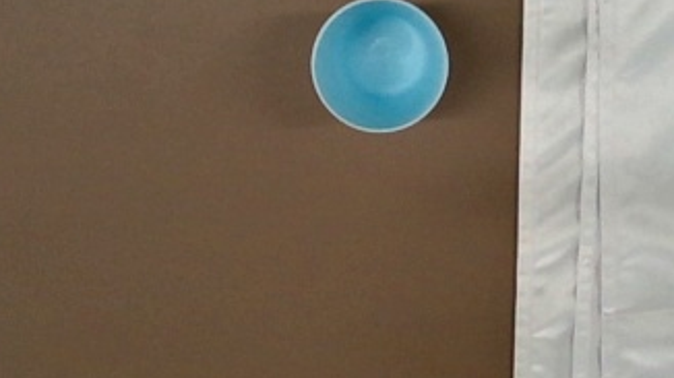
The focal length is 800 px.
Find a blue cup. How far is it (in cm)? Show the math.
Location: (381, 54)
Edge pixels: (311, 64), (447, 64)
Size in pixels = 447 − 311 = 136 px
Real size ≈ 8.3 cm
Distance from the camera = focal length × real size ÷ size in pixels = 800 × 8.3 ÷ 136 = 48.8 cm
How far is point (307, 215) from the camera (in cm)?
55.4
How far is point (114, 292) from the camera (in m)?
0.565
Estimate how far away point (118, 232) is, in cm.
55.7
